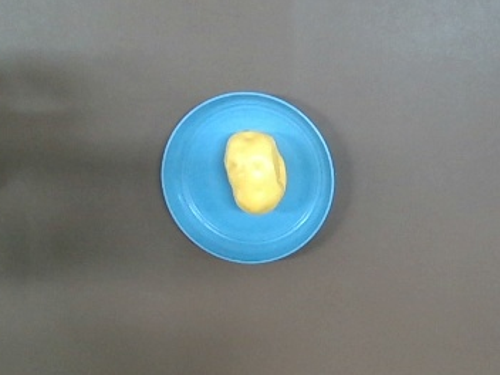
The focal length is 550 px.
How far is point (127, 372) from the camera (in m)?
0.716
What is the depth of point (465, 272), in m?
0.653
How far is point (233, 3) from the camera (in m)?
0.603
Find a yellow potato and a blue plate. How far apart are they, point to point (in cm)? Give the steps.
Yellow potato: pixel (254, 164), depth ≈ 58.9 cm
Blue plate: pixel (203, 209), depth ≈ 65.0 cm
Offset across the image ≈ 8.4 cm
Depth offset = 65.0 - 58.9 = 6.1 cm
Straight-line distance = √(offset across the image² + depth offset²) = √(8.4² + 6.1²) = 10.4 cm
